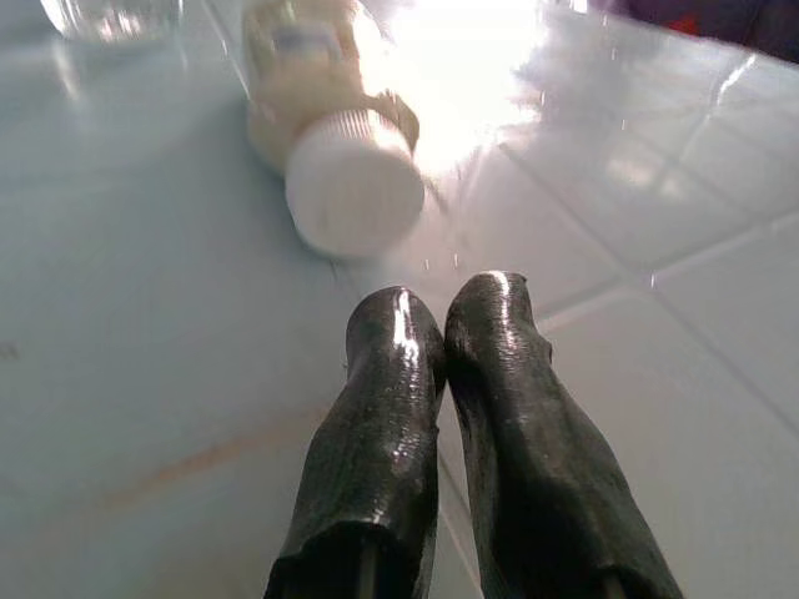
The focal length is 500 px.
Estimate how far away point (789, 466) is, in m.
0.127
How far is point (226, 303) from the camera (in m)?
0.127
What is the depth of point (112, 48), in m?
0.230
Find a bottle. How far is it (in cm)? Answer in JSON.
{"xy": [331, 125], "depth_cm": 13.1}
